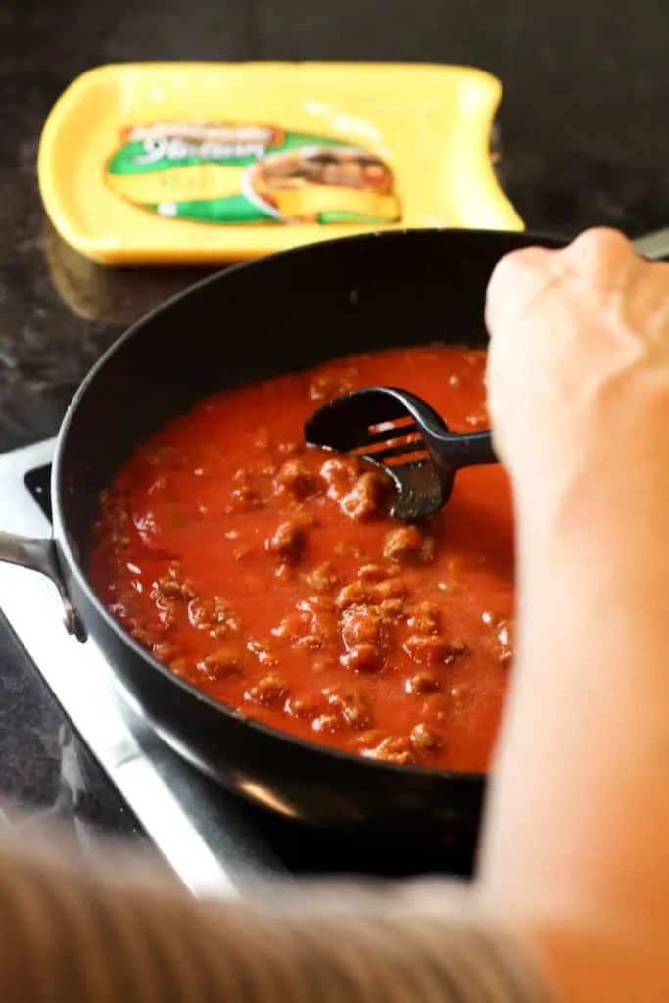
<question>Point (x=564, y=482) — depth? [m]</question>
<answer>0.616 m</answer>
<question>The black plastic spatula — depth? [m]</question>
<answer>0.858 m</answer>
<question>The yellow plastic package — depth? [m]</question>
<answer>1.109 m</answer>
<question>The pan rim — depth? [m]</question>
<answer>0.712 m</answer>
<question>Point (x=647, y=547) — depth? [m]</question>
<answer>0.588 m</answer>
